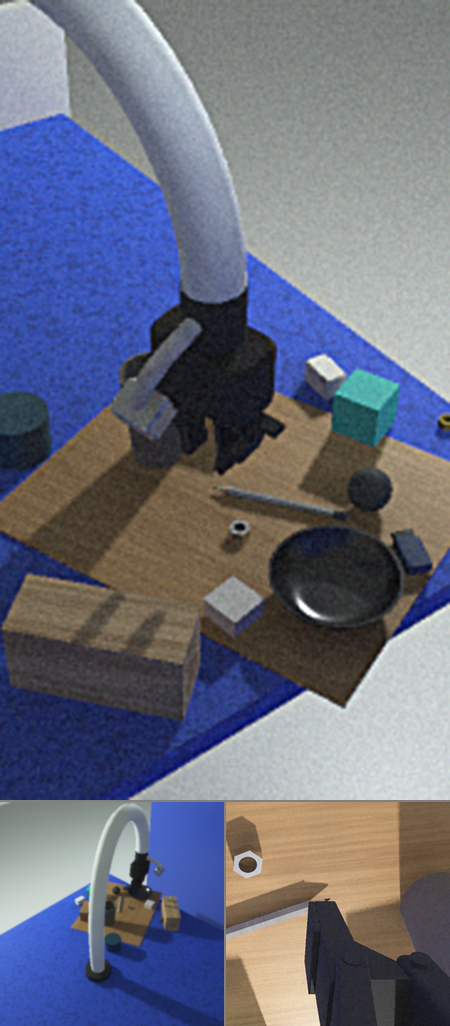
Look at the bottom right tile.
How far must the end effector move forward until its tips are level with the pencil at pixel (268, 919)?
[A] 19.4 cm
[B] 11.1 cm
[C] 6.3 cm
[B] 11.1 cm
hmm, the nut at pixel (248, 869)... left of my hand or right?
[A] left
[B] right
[A] left
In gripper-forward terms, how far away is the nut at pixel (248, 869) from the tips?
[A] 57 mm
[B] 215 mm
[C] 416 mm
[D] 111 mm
[D] 111 mm
